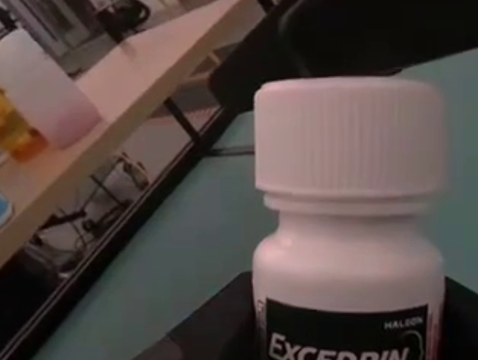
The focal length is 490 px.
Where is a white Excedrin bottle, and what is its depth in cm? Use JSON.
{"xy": [347, 282], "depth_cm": 7.2}
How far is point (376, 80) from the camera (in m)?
0.073
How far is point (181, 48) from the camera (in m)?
0.322
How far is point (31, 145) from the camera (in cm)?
31.0
